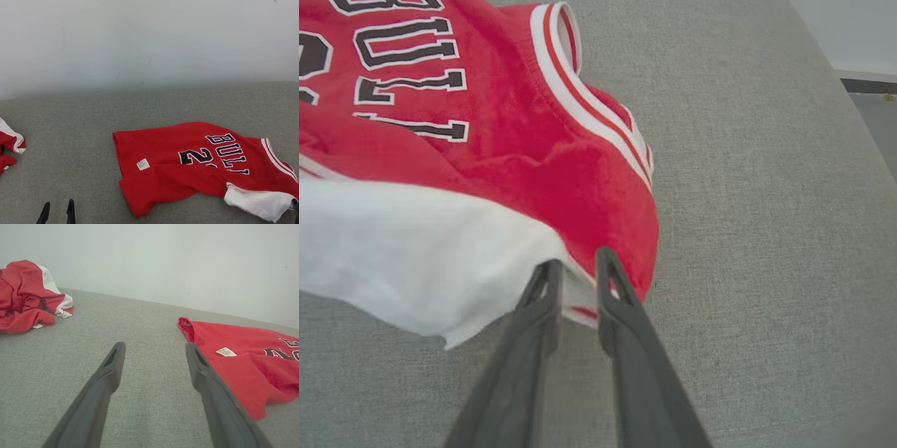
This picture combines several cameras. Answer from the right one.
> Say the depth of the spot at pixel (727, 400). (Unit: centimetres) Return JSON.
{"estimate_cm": 17.0}
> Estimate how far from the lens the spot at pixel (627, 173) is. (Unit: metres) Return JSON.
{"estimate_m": 0.157}
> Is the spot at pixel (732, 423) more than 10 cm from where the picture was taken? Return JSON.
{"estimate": true}
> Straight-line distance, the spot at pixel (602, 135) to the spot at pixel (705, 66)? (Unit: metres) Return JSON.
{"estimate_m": 0.148}
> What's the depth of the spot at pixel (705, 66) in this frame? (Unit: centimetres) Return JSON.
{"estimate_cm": 26.5}
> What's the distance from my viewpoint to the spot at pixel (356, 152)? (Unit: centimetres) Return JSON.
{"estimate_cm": 16.0}
